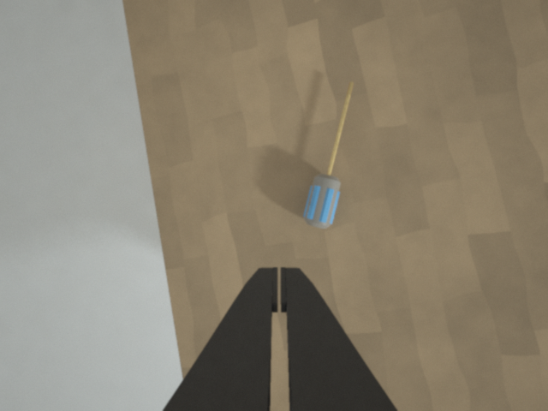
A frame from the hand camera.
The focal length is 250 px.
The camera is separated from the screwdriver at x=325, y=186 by 18 cm.
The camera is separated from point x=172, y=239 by 23 cm.
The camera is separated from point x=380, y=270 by 20 cm.
